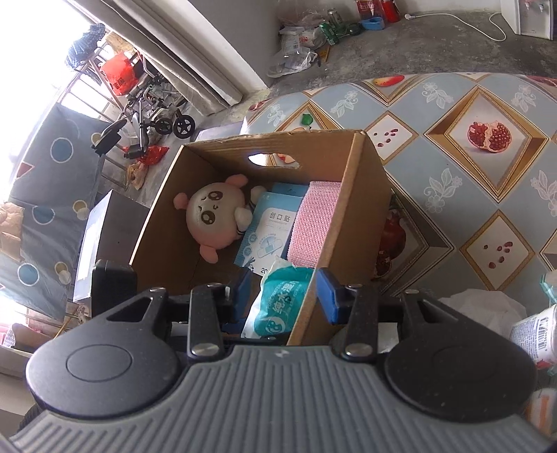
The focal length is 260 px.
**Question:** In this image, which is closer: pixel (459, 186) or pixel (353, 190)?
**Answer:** pixel (353, 190)

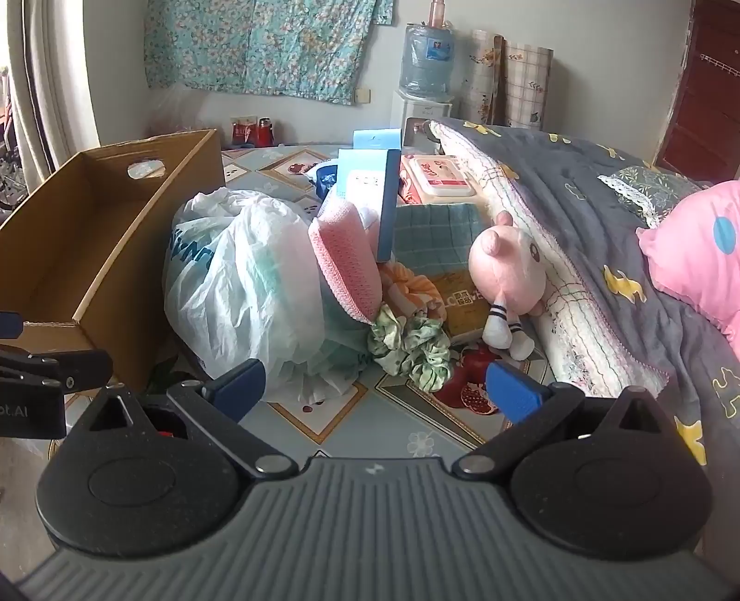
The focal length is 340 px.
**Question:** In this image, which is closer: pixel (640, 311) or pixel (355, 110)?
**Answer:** pixel (640, 311)

